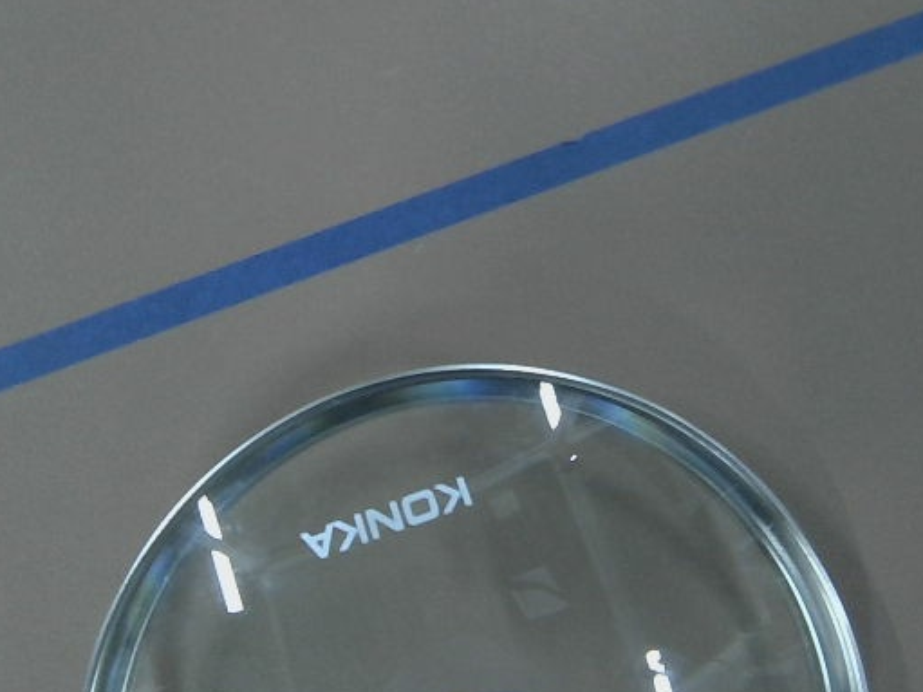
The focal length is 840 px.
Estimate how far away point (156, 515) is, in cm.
20.7
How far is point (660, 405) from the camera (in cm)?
21.0
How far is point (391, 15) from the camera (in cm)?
21.3
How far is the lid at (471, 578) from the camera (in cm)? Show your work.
Real span ≈ 16.6 cm
Edges: (129, 578), (826, 578)
Span in the image = 826 − 129 = 697 px
Depth = focal length × real span / span in the image = 840 × 16.6 / 697 = 20.0 cm
